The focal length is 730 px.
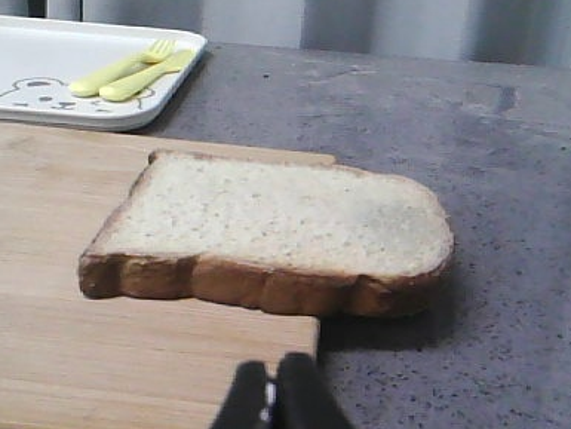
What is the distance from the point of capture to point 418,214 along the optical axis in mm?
312

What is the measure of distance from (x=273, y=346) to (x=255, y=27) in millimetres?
556

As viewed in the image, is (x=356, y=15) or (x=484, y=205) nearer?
(x=484, y=205)

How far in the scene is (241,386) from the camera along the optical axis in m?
0.101

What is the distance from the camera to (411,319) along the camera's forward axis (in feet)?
0.978

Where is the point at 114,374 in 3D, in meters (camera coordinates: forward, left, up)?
(0.227, 0.053, -0.050)

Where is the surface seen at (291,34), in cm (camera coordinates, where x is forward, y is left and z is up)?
(74.3, -0.6, 18.2)

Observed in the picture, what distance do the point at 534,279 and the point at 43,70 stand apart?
16.40 inches

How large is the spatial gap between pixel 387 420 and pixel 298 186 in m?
0.122

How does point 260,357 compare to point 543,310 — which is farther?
point 543,310

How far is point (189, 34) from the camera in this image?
2.225 feet

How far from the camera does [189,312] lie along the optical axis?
264 millimetres

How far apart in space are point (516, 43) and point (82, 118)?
47.9cm

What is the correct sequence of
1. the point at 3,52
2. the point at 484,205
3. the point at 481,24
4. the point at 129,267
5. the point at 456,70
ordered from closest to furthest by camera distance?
the point at 129,267 < the point at 484,205 < the point at 3,52 < the point at 456,70 < the point at 481,24

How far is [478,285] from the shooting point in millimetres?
326

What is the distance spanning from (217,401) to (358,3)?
593mm

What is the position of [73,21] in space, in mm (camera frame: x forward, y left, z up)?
(744, 217, 197)

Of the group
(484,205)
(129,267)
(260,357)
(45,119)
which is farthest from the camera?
(45,119)

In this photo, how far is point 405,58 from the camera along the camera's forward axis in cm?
70.8

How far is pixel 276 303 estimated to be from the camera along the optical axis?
26.4cm

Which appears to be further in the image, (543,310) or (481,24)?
(481,24)

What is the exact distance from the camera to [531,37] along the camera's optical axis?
746mm

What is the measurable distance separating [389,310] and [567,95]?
424 mm
